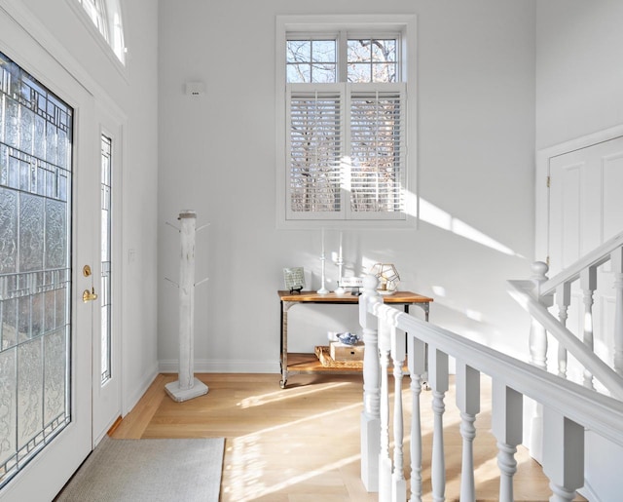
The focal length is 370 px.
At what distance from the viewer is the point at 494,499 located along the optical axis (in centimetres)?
167

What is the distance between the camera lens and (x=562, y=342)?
1881mm

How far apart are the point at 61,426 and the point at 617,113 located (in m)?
3.81

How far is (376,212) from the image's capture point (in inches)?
133

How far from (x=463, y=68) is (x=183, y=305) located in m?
3.13

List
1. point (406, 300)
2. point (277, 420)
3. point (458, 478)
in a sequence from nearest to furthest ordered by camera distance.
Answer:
point (458, 478) < point (277, 420) < point (406, 300)

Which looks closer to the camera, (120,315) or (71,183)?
(71,183)

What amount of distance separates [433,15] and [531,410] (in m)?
3.24

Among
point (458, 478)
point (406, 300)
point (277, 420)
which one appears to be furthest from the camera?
point (406, 300)

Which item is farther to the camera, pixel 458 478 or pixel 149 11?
pixel 149 11

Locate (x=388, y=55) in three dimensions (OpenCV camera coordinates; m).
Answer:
(0.72, -1.82, 3.48)

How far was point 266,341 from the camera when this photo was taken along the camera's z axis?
10.8 feet

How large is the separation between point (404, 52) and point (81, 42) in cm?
263

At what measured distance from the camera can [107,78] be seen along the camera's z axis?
219 cm

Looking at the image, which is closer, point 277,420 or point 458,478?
point 458,478

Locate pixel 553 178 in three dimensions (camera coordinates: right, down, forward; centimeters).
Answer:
(204, -61, 316)

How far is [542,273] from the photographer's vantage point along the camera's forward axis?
2.11m

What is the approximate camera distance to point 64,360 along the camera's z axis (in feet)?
5.73

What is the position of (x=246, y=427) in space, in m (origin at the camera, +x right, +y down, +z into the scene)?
(-0.40, 1.08, 2.30)

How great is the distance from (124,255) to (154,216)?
0.80 meters

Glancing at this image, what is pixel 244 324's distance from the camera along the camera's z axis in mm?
3299

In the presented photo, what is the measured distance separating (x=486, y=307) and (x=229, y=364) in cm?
233

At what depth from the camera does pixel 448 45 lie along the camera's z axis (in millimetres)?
3340
